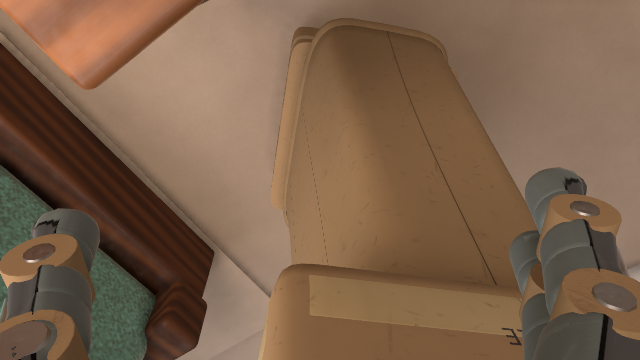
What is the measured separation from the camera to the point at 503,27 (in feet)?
3.633

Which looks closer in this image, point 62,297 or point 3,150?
point 62,297

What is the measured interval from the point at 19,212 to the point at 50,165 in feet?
0.420

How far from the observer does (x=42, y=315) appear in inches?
3.09

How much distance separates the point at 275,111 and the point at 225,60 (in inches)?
7.26

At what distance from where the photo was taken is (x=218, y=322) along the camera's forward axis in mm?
1515

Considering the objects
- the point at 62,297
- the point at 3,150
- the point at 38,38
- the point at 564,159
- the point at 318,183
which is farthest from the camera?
the point at 564,159

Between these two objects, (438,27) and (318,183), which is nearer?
(318,183)

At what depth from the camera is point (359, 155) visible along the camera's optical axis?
1.605 feet

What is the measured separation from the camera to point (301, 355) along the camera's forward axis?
0.204 m

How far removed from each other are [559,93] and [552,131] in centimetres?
11.2

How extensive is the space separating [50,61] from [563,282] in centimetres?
129.4

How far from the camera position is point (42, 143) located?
0.997 metres

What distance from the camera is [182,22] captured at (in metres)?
1.068

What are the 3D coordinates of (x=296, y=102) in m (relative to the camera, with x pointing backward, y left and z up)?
(-0.922, 0.050, 0.165)

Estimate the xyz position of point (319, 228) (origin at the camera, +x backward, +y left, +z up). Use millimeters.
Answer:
(-525, 1, -59)

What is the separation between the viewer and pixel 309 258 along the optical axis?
556 mm

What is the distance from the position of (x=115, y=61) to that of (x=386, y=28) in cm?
61.2

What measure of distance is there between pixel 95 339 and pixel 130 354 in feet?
0.299

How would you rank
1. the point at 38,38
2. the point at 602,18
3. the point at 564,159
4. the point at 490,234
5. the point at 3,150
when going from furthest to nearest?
the point at 564,159
the point at 602,18
the point at 3,150
the point at 490,234
the point at 38,38

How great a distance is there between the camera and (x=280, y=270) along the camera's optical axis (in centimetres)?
143.5

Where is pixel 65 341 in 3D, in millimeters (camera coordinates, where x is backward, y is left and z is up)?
(-73, 43, -27)

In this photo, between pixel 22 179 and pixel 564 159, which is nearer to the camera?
pixel 22 179
